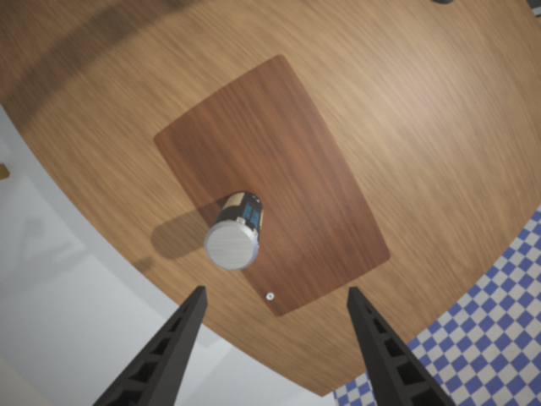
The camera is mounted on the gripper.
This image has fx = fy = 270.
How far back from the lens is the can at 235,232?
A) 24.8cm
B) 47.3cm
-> A
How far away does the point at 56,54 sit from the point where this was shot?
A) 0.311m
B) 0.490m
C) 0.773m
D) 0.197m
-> A
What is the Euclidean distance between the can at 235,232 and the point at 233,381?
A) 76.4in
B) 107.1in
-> A
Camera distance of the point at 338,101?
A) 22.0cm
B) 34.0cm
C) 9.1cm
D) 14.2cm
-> B
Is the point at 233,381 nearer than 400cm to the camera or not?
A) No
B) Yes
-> B
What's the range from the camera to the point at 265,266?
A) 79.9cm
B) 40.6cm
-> B
